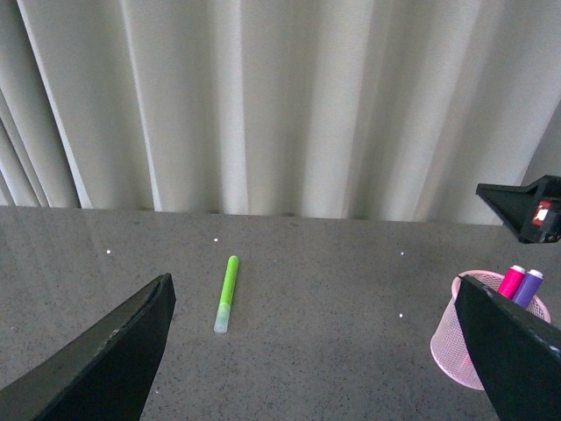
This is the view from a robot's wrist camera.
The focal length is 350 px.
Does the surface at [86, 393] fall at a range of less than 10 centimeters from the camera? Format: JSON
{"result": true}
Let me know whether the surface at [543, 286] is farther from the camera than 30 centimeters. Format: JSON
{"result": true}
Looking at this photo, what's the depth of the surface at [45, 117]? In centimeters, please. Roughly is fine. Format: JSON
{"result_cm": 56}
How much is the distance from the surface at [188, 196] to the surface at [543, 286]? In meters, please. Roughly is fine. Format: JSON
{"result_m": 0.61}
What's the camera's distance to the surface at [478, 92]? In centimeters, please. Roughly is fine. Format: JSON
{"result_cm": 57}
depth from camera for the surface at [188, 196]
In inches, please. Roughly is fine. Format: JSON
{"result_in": 26}
